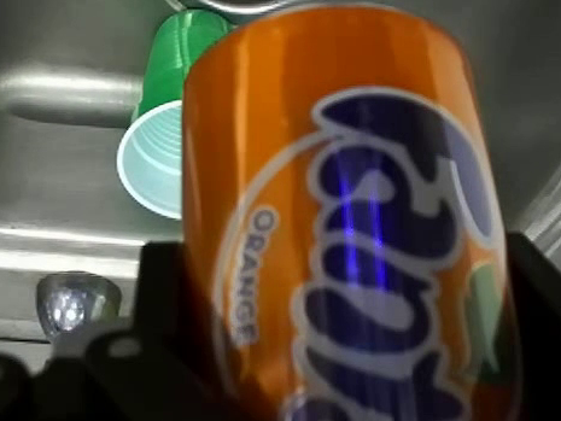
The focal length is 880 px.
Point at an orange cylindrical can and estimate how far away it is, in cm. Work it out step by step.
Position in the image: (350, 220)
Endpoints: (187, 270), (503, 227)
Apparent size = √((503 - 187)² + (270 - 227)²) = 319 px
Real size ≈ 5.1 cm
Depth = focal length · real size / apparent size = 880 · 5.1 / 319 = 14.1 cm
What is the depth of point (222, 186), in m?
0.146
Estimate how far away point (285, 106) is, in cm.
14.3
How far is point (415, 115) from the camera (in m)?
0.140
